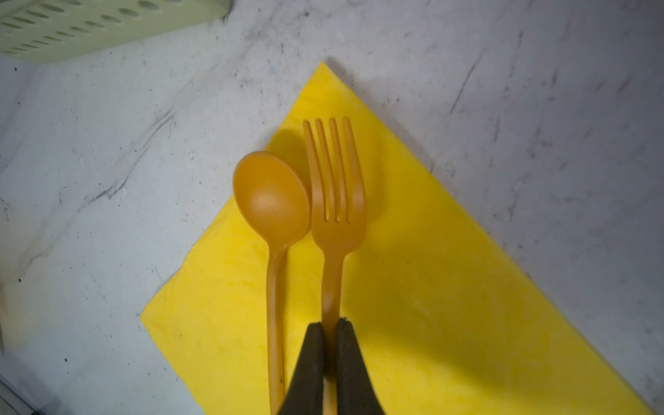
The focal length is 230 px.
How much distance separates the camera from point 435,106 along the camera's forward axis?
0.293ft

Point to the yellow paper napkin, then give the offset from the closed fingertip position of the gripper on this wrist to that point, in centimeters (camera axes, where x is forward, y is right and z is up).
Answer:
(448,305), offset (0.0, 5.0, 1.1)

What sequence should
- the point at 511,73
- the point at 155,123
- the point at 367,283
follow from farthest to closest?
the point at 155,123 > the point at 367,283 > the point at 511,73

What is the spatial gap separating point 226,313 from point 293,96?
12.2cm

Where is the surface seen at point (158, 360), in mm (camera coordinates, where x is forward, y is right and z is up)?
(178, -129, -114)

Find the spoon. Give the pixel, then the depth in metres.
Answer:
[274, 201], 0.104 metres

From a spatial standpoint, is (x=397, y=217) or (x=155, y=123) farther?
(x=155, y=123)

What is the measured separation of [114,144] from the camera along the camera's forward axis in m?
0.17

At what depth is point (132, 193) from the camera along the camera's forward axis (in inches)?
6.52

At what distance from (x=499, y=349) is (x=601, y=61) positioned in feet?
0.32

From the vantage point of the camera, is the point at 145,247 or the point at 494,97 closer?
the point at 494,97

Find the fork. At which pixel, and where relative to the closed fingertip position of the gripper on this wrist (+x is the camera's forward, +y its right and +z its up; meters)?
(336, 201), offset (-0.004, 0.004, 0.050)

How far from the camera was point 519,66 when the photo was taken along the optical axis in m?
0.08

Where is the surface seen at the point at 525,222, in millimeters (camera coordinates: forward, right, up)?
(83, 71, -7)

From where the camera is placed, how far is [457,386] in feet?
0.32

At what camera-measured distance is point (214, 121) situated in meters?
0.13

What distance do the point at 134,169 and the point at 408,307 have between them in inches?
7.48

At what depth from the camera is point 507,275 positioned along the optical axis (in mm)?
85

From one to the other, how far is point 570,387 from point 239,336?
0.490ft

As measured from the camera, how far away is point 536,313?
0.274ft
